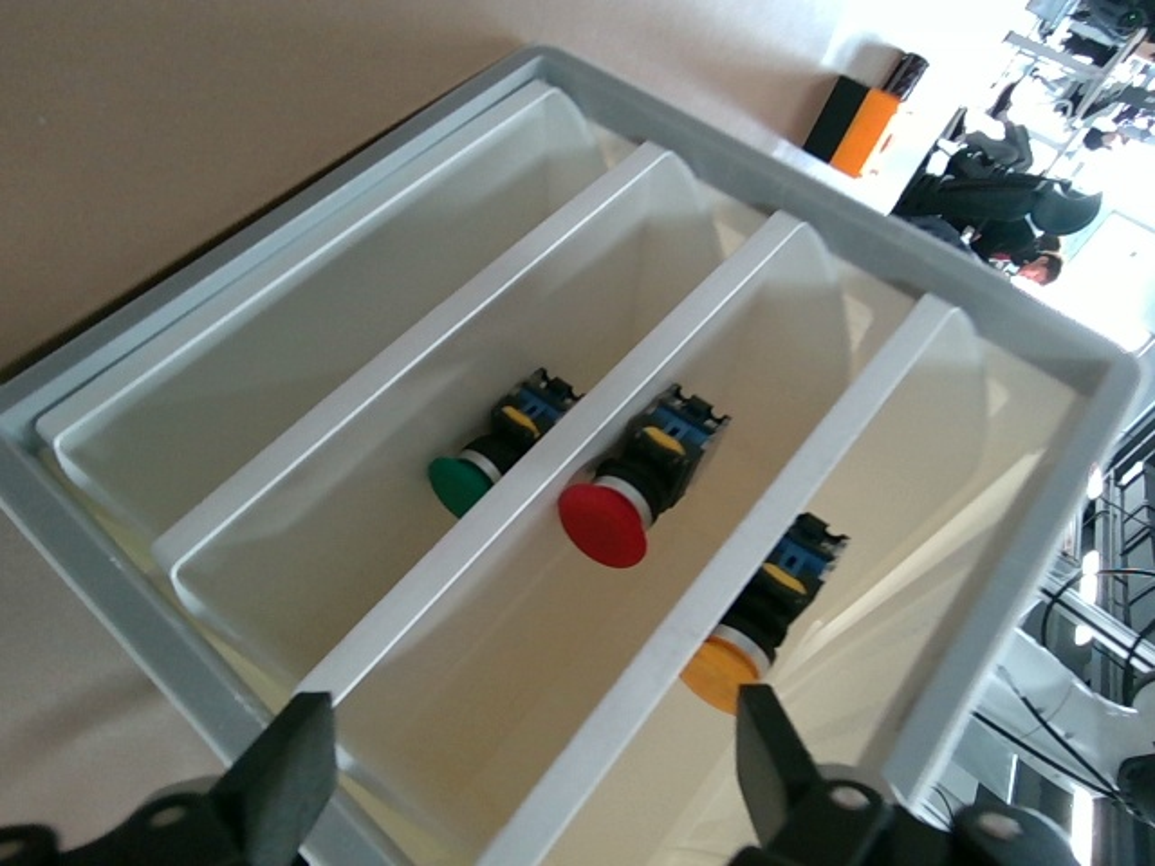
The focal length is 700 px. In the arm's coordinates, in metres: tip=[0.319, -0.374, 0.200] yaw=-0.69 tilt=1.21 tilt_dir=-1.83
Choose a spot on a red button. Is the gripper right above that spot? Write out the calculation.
Red button: pixel (603, 520)
Where the gripper would land: (80, 262)
Offset right in the image ≈ 0.059 m
Offset up in the image ≈ -0.048 m
Image right, in the arm's axes = (cos(yaw), sin(yaw)) = (cos(-0.69), sin(-0.69)) = (0.771, -0.637)
Image up, in the arm's axes = (-sin(yaw), cos(yaw)) = (0.637, 0.771)
Move = offset right × image right + offset up × image up = 0.059 × (0.771, -0.637) + (-0.048) × (0.637, 0.771) = (0.015, -0.075) m
Target = tip + move = (0.319, -0.374) + (0.015, -0.075) = (0.334, -0.449) m
Distance to move = √(0.015² + (-0.075)²) = 0.076 m
Lined up (within 0.02 m)? 0.076 ≥ 0.02, so no
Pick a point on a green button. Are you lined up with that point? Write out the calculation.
Green button: pixel (475, 475)
Where the gripper would land: (80, 262)
Offset right in the image ≈ 0.043 m
Offset up in the image ≈ -0.054 m
Image right, in the arm's axes = (cos(yaw), sin(yaw)) = (cos(-0.69), sin(-0.69)) = (0.771, -0.637)
Image up, in the arm's axes = (-sin(yaw), cos(yaw)) = (0.637, 0.771)
Move = offset right × image right + offset up × image up = 0.043 × (0.771, -0.637) + (-0.054) × (0.637, 0.771) = (-0.001, -0.069) m
Target = tip + move = (0.319, -0.374) + (-0.001, -0.069) = (0.318, -0.443) m
Distance to move = √((-0.001)² + (-0.069)²) = 0.069 m
Lined up (within 0.02 m)? 0.069 ≥ 0.02, so no
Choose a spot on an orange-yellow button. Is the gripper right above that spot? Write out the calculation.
Orange-yellow button: pixel (739, 664)
Where the gripper would land: (80, 262)
Offset right in the image ≈ 0.053 m
Offset up in the image ≈ -0.056 m
Image right, in the arm's axes = (cos(yaw), sin(yaw)) = (cos(-0.69), sin(-0.69)) = (0.771, -0.637)
Image up, in the arm's axes = (-sin(yaw), cos(yaw)) = (0.637, 0.771)
Move = offset right × image right + offset up × image up = 0.053 × (0.771, -0.637) + (-0.056) × (0.637, 0.771) = (0.005, -0.077) m
Target = tip + move = (0.319, -0.374) + (0.005, -0.077) = (0.324, -0.451) m
Distance to move = √(0.005² + (-0.077)²) = 0.077 m
Lined up (within 0.02 m)? 0.077 ≥ 0.02, so no
